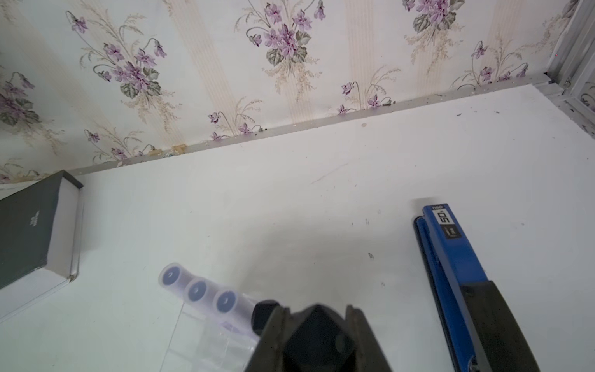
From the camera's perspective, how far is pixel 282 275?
28.7 centimetres

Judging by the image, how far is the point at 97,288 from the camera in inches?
13.06

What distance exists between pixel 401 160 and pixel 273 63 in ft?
0.769

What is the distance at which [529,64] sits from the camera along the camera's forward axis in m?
0.405

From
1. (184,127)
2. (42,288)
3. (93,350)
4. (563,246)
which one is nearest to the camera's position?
(563,246)

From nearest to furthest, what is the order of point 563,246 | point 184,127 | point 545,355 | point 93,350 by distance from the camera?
1. point 545,355
2. point 563,246
3. point 93,350
4. point 184,127

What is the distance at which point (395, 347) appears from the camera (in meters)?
0.226

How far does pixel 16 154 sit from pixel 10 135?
0.042 m

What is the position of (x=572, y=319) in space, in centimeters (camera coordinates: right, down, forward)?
(22.7, 10.3, 20.7)

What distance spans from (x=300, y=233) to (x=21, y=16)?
1.447 feet

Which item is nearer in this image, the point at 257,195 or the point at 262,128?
the point at 257,195

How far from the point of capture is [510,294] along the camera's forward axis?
227 mm

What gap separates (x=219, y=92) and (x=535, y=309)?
18.16 inches

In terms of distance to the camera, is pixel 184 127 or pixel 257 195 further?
pixel 184 127

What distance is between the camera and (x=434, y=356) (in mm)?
216

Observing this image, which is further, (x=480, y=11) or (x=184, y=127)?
(x=184, y=127)

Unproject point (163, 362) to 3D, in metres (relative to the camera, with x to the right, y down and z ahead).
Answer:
(-0.127, 0.156, 0.265)

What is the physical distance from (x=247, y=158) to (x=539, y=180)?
378 mm

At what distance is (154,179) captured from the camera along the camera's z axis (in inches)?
16.82

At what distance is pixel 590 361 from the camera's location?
19.0 cm

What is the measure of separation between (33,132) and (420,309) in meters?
0.635

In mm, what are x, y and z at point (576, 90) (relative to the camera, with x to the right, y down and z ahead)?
(444, -142, 381)

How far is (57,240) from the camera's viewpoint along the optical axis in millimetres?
349
